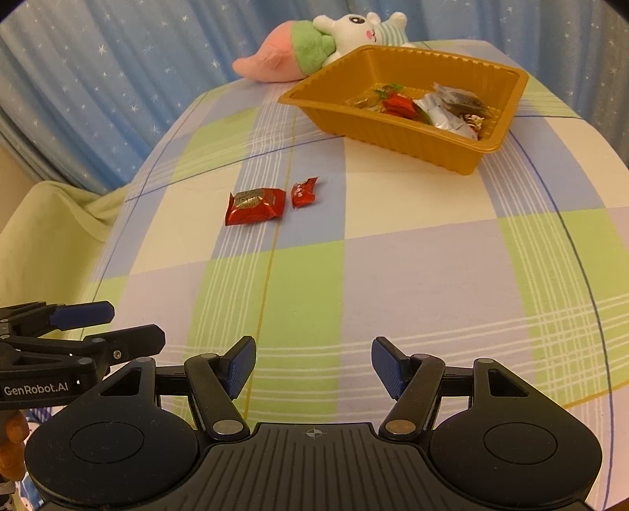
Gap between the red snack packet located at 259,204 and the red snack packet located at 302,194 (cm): 1
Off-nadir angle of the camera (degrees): 38
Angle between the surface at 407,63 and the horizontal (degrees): 77
